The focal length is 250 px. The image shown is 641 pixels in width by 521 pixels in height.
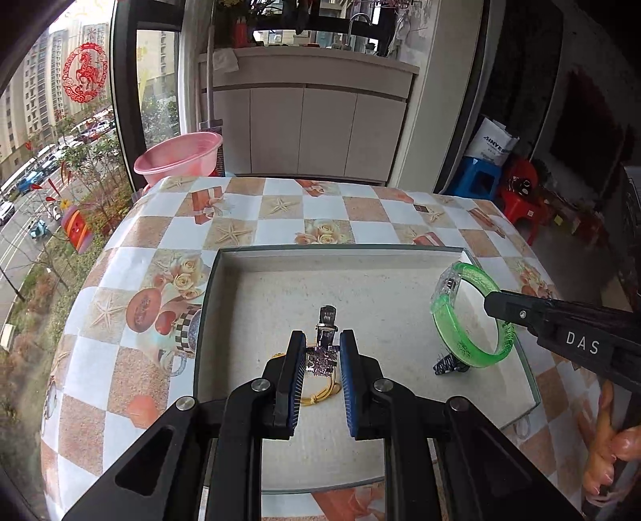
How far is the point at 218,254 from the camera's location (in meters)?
0.227

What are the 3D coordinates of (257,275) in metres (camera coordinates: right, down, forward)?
(-0.069, 0.001, 0.255)

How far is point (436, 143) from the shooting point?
1165 millimetres

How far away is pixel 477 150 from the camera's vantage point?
3.958 feet

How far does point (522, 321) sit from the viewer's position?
121 millimetres

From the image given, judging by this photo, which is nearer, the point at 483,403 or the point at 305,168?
the point at 483,403

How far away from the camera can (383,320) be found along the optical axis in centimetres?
23.2

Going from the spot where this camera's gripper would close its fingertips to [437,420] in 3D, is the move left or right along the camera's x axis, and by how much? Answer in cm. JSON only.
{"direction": "right", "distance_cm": 3.7}

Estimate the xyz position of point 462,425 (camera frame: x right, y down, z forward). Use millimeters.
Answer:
(42, 45, 56)

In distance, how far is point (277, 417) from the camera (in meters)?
0.069

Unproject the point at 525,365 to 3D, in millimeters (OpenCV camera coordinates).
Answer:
(201, 91, 173)

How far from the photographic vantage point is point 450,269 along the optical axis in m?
0.161

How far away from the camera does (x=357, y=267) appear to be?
27.2 centimetres

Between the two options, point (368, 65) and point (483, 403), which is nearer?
point (483, 403)

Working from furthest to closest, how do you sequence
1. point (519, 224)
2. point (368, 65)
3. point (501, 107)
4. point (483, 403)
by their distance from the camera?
point (519, 224), point (501, 107), point (368, 65), point (483, 403)

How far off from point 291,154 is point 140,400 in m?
1.449

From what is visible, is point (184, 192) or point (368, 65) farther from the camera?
point (368, 65)

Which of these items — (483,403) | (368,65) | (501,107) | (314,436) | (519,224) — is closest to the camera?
(314,436)

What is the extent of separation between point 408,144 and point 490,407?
53.97 inches

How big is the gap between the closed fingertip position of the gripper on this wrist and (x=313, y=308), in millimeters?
105

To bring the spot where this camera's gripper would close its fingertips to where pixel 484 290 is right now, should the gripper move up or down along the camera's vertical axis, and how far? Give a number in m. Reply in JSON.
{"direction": "up", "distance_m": 0.023}

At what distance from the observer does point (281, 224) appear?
320 millimetres

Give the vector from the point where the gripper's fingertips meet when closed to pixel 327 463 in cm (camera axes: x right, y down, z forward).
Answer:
(0.4, 10.4, 1.1)

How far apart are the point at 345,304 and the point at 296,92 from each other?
1282 mm

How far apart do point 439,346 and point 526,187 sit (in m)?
1.983

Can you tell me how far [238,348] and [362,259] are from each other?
0.156m

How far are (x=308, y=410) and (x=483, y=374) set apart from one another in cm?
17.6
